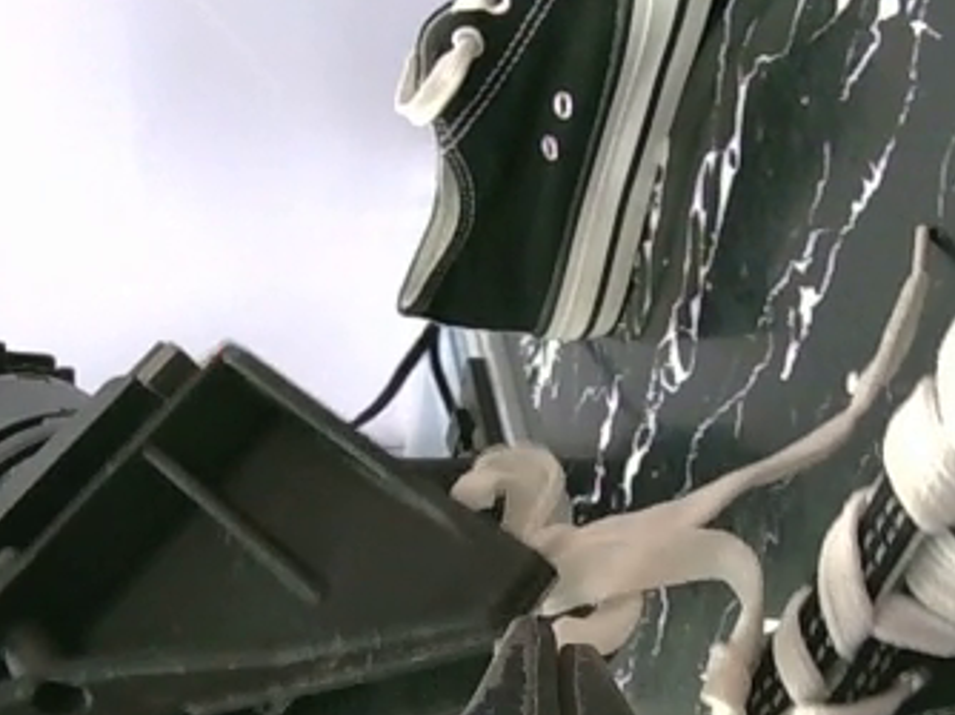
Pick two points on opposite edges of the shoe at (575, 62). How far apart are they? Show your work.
True span: about 8.2 cm
Edges: (430, 20), (679, 93)
Span in pixels = sqrt((679 - 430)^2 + (93 - 20)^2) = 259 px
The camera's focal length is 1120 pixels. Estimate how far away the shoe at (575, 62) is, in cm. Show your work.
Depth = focal length * true span / span in pixels = 1120 * 8.2 / 259 = 35.5 cm
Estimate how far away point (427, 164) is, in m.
0.782
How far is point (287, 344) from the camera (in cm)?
86.7
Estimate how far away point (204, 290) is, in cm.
82.2
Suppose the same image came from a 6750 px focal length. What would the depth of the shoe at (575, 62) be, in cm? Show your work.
Depth = focal length * true span / span in pixels = 6750 * 8.2 / 259 = 213.7 cm
